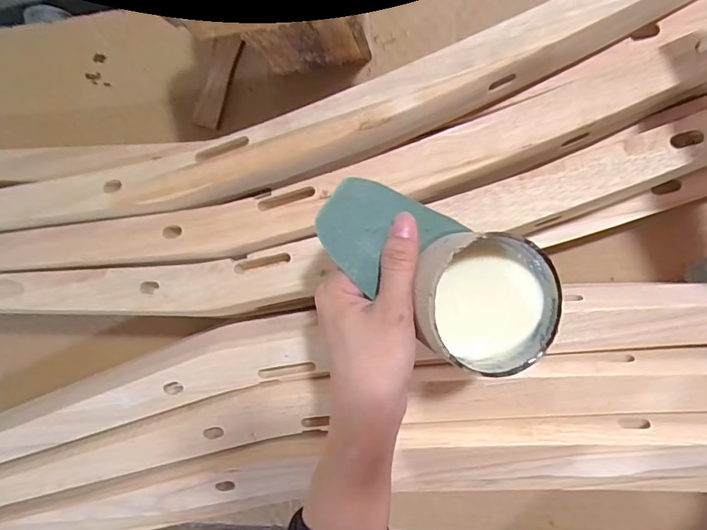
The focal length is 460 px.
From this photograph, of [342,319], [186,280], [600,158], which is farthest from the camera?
[186,280]

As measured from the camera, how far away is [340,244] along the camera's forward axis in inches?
11.23

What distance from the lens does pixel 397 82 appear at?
1.242ft

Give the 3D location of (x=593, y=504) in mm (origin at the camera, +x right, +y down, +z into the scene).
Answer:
(241, 241, 467)

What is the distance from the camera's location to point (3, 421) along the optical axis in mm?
467

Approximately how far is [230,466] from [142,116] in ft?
1.217

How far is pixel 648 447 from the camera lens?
365 millimetres

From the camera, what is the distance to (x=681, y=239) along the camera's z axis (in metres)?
0.438

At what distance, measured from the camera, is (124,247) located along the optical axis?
414 millimetres

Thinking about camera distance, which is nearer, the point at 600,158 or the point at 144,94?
the point at 600,158

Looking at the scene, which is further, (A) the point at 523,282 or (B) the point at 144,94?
(B) the point at 144,94

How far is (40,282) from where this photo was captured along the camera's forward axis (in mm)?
425

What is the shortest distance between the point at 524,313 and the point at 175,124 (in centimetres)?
40.8

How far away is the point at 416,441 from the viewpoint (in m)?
0.383

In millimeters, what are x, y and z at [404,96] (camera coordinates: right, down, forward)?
(41, -136, 373)

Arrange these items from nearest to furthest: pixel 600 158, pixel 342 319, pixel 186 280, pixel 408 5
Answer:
pixel 342 319, pixel 600 158, pixel 186 280, pixel 408 5

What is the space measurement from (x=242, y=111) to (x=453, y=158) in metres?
0.242

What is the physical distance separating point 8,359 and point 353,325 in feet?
1.687

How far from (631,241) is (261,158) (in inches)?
13.97

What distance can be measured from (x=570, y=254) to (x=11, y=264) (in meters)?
0.525

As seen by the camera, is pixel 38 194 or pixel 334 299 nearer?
pixel 334 299

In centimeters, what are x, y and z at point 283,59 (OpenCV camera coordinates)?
(-6.8, -19.7, 44.4)

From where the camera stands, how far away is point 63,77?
1.664 feet
